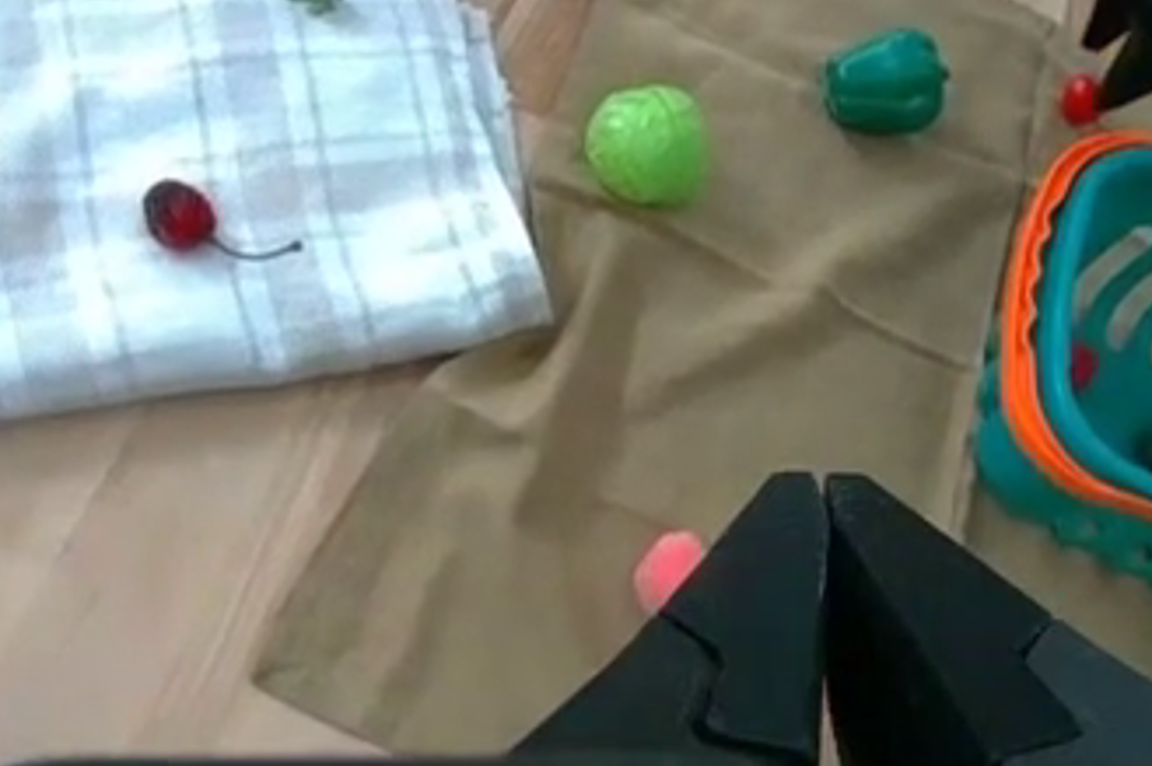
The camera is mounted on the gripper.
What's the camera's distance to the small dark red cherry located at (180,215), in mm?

~378 mm

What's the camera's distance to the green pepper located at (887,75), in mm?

~511 mm

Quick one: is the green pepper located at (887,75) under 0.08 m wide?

yes

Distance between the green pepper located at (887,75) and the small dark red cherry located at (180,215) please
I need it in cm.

~29.7 cm

